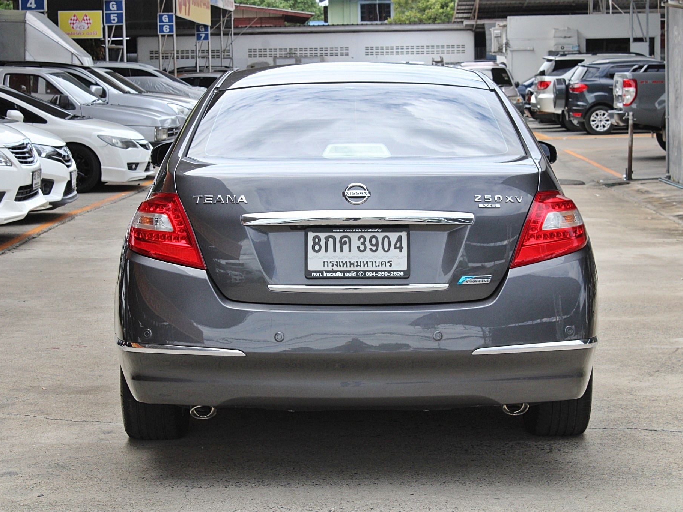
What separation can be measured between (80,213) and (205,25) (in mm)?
27796

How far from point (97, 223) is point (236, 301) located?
8.38 meters

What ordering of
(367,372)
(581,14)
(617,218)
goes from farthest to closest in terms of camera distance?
1. (581,14)
2. (617,218)
3. (367,372)

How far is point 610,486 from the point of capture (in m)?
3.82

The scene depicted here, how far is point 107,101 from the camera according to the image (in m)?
18.4

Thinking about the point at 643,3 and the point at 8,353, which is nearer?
the point at 8,353

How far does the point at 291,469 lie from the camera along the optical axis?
400 cm

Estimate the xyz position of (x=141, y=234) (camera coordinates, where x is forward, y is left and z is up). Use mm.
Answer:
(3765, 712, 76)

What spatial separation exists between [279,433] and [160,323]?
1.03m

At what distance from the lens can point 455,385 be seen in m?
3.57

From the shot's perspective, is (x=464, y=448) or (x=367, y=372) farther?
(x=464, y=448)

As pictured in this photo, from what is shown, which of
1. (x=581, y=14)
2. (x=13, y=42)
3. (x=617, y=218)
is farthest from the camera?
(x=581, y=14)

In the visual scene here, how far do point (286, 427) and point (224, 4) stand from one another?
1466 inches

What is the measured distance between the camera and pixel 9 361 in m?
5.62

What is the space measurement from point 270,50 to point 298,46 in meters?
1.48

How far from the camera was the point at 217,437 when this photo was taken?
4.38m

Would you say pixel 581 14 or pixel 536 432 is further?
pixel 581 14

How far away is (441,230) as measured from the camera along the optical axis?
3.58 metres

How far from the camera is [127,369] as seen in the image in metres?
3.77

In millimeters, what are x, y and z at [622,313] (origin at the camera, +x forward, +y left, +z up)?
(6777, -1805, -366)

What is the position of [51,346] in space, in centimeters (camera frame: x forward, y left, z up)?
(597, 164, -51)

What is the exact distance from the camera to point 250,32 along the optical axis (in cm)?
5610

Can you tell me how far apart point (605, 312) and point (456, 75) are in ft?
8.84
